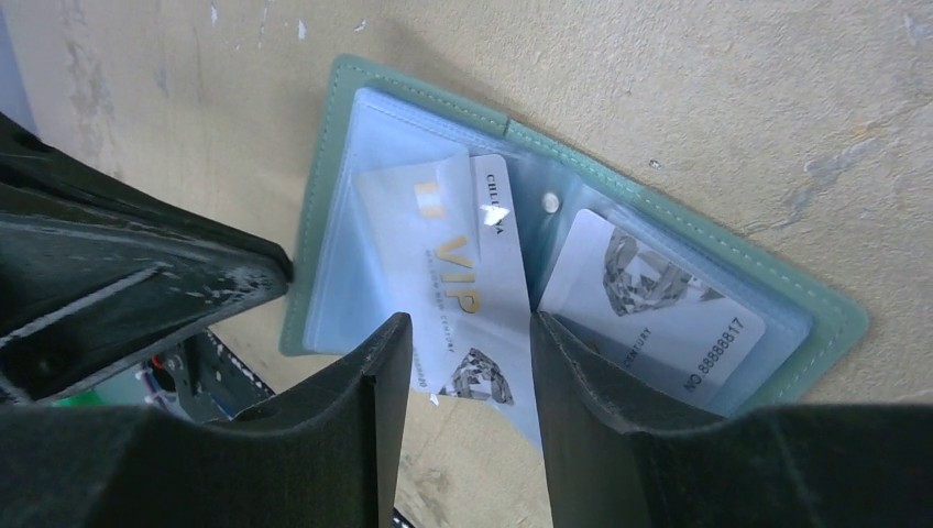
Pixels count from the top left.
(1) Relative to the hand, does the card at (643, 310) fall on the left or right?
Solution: right
